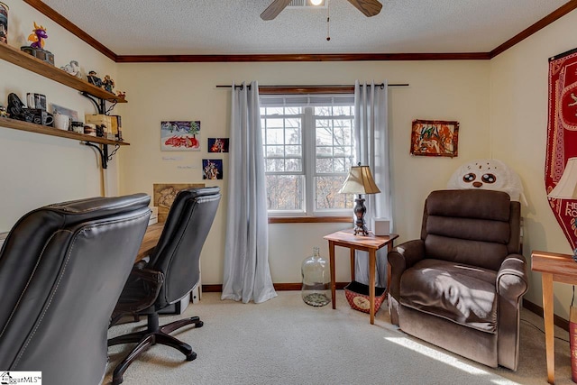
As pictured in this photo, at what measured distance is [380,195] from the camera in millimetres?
2750

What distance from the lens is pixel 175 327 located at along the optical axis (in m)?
2.04

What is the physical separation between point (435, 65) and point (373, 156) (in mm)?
1159

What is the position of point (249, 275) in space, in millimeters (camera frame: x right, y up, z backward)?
(-388, -821, -2725)

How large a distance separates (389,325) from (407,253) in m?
0.59

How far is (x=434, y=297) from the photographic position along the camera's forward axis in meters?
1.83

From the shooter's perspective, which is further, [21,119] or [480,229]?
[480,229]

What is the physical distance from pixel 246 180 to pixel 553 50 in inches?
110

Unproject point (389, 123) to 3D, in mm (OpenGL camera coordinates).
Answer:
(1053, 711, -2857)

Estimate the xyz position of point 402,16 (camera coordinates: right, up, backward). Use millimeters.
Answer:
(896, 1380, -2162)

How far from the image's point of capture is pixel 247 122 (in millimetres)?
2744

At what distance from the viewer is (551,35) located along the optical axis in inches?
86.8

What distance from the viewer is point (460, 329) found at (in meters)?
1.76

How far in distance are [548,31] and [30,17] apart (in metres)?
3.89

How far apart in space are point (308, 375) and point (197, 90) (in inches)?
106

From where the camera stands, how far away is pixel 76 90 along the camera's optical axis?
2.31 m

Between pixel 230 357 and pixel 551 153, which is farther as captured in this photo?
pixel 551 153

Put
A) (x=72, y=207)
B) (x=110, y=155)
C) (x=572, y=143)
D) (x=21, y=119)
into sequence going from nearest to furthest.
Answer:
(x=72, y=207)
(x=21, y=119)
(x=572, y=143)
(x=110, y=155)

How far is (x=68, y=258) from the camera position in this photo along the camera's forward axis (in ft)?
2.17

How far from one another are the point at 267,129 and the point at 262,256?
1320 millimetres

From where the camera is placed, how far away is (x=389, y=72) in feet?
9.32

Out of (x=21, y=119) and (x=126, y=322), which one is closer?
(x=21, y=119)

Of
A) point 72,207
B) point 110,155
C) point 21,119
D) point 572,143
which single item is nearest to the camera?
point 72,207
